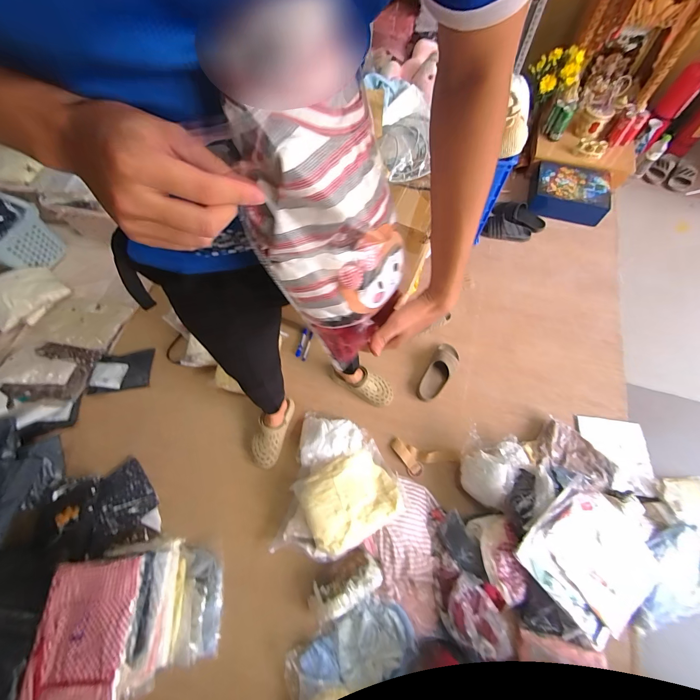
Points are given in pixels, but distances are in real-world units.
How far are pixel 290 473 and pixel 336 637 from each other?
47.4cm

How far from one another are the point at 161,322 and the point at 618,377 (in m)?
1.86

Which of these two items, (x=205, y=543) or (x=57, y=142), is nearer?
(x=57, y=142)

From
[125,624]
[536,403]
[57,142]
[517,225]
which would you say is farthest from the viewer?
[517,225]

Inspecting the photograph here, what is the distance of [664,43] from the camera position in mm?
1451

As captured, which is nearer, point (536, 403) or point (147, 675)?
point (147, 675)

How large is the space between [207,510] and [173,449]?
0.880 ft

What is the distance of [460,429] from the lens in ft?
3.86

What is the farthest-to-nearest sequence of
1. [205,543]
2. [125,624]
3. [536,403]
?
[536,403] → [205,543] → [125,624]

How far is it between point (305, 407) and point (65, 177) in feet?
4.57

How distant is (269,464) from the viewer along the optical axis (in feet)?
3.70

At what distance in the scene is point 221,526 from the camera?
1057mm

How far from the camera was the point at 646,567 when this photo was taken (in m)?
0.88

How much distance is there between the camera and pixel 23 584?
97.2 centimetres

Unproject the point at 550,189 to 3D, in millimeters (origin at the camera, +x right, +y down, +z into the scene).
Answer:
(981, -787, 1568)

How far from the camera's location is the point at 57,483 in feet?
3.66

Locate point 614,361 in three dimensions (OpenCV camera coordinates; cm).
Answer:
(104.3, 4.4, 126.4)

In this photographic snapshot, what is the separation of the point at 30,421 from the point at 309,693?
128.4cm

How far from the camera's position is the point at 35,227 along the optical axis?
1.42 metres

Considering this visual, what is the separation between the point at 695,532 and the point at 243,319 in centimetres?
135.0

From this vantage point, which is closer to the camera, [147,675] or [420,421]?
[147,675]

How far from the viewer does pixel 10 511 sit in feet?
3.26

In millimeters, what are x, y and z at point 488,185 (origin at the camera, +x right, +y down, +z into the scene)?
(157, -186, 363)
